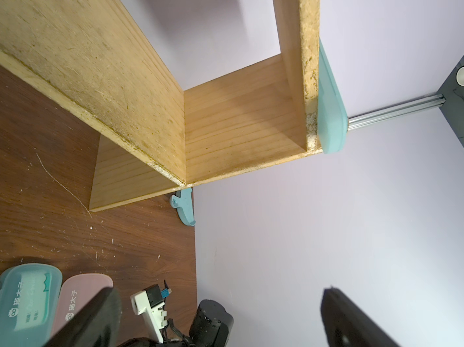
**Need the left-right offset of the pink case seen at (82, 286) wrt the fingertips.
Options: left 246 millimeters | right 246 millimeters**
left 246 millimeters

**Depth of the pink case seen at (82, 286) from the viewer?
Options: 768 millimeters | 179 millimeters | 371 millimeters | 1588 millimeters**
371 millimeters

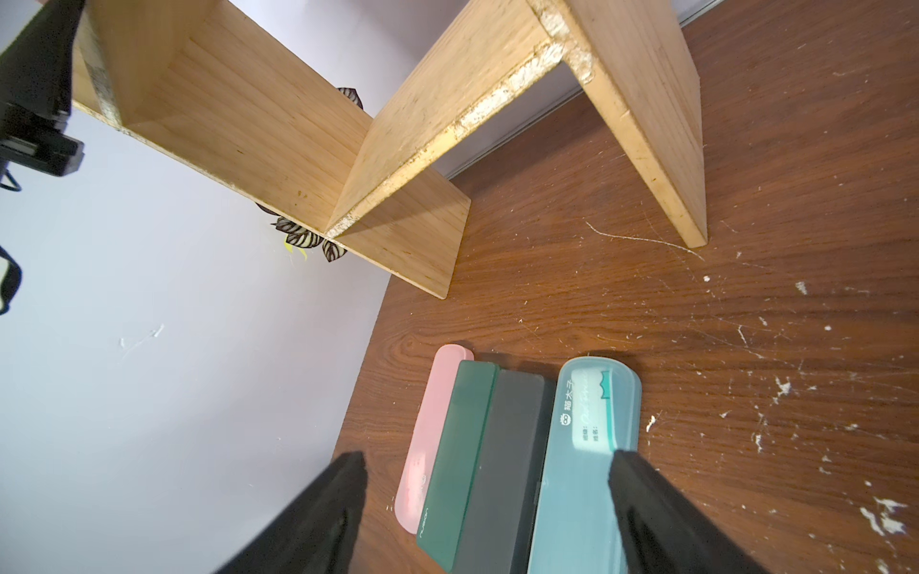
**Need the left-right offset of the pink case seen at (451, 353) wrt the fingertips.
Options: right 41 millimeters | left 41 millimeters**
left 41 millimeters

**Depth of the end teal case seen at (598, 393) from the viewer?
Options: 428 millimeters | 285 millimeters**
285 millimeters

